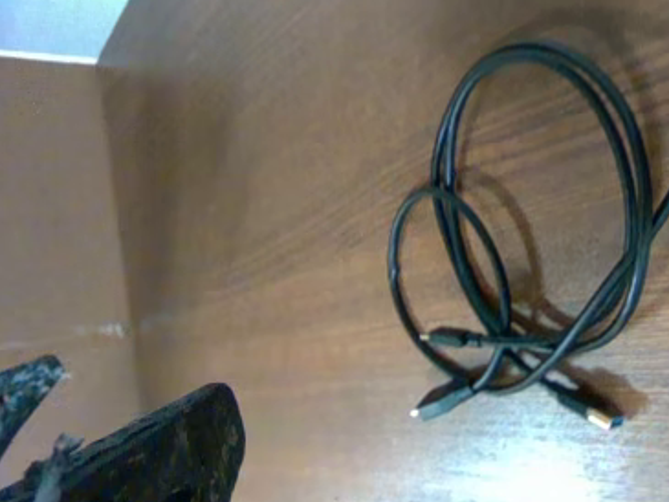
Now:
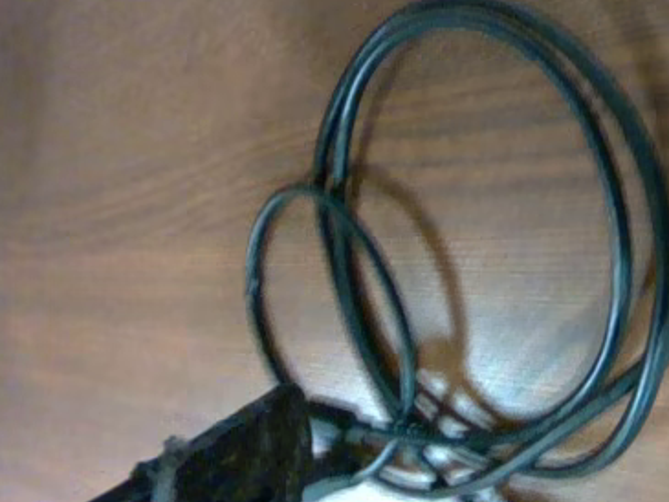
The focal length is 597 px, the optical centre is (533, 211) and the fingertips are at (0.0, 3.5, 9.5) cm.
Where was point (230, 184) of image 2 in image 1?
[372, 205]
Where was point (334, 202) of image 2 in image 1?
[446, 194]
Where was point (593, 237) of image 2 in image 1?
[612, 182]
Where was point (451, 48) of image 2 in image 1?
[513, 78]
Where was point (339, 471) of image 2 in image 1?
[463, 384]
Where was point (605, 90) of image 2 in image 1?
[606, 86]
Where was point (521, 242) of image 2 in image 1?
[568, 196]
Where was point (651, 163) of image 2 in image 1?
[635, 126]
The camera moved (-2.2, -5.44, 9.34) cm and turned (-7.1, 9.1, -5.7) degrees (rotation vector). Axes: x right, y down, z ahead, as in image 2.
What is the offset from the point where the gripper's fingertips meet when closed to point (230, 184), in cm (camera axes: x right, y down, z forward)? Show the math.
Match in image 1: (372, 205)
Lens distortion: small
With the camera's turn undone = (372, 205) rotated by (7.1, -9.1, 5.7) degrees = (268, 106)
Shift in y = 106 - 184 = -78 px
Pixels from centre = 106 - 211 = -105 px
Depth = (focal length * move down - pixels from centre * move ahead) / shift = (597 * (-5.44) - (-105) * 9.34) / (-78) = (-3247.68 - (-980.7)) / (-78) = -2266.98 / (-78) = 29.1 cm
Right of the camera: about -14.9 cm
Down from the camera: about -1.4 cm
From the fingertips = (right, down, depth) - fingertips = (-14.9, -1.4, 29.1) - (0.0, 3.5, 9.5) = (-14.9, -4.9, 19.6) cm
Would the fingertips close on that exact spot? no
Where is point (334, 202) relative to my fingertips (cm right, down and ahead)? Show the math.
Match in image 1: (446, 194)
Lens distortion: small
With the camera's turn undone = (446, 194) rotated by (7.1, -9.1, 5.7) degrees = (350, 103)
Shift in y = 103 - 202 = -99 px
Pixels from centre = 103 - 211 = -108 px
Depth = (focal length * move down - pixels from centre * move ahead) / shift = (597 * (-5.44) - (-108) * 9.34) / (-99) = (-3247.68 - (-1008.72)) / (-99) = -2238.96 / (-99) = 22.6 cm
Right of the camera = (x - centre x) * depth / focal length = (334 - 533) * 22.6 / 597 = -7.5 cm
Down from the camera = (y - centre y) * depth / focal length = (202 - 211) * 22.6 / 597 = -0.3 cm
From the fingertips = (right, down, depth) - fingertips = (-7.5, -0.3, 22.6) - (0.0, 3.5, 9.5) = (-7.5, -3.8, 13.1) cm
Would the fingertips close on that exact spot? no
